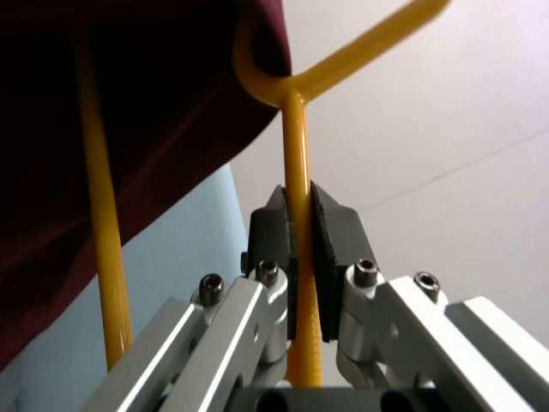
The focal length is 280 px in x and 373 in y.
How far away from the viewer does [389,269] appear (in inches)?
24.78

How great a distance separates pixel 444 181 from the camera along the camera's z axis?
0.704 metres

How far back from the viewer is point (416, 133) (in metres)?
0.769

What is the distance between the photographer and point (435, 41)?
0.822 meters

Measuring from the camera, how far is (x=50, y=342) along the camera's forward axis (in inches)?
15.18

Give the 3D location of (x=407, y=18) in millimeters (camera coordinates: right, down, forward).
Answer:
(64, -67, 131)

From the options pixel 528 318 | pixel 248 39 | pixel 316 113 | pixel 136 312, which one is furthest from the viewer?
pixel 316 113

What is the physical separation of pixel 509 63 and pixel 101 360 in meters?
1.032

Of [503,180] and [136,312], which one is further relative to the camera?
[503,180]

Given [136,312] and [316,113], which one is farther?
[316,113]

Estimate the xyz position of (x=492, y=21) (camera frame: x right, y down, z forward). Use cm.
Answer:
(60.2, -38.0, 75.0)

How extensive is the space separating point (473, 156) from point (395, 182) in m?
0.221

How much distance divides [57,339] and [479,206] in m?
0.868

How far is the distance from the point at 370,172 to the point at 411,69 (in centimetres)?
33.2

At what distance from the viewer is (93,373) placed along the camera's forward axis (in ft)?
1.213

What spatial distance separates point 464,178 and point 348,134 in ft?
0.996

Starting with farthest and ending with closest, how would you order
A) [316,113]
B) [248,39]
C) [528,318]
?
[316,113] > [528,318] > [248,39]

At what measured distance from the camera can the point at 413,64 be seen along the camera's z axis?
2.825 ft

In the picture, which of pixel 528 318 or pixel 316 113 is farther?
pixel 316 113

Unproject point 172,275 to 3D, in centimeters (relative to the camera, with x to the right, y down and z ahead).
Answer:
(-15.4, 7.8, 43.0)

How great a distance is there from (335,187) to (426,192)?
0.226 metres

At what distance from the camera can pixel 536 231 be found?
2.087 feet

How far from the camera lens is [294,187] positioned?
0.126 metres
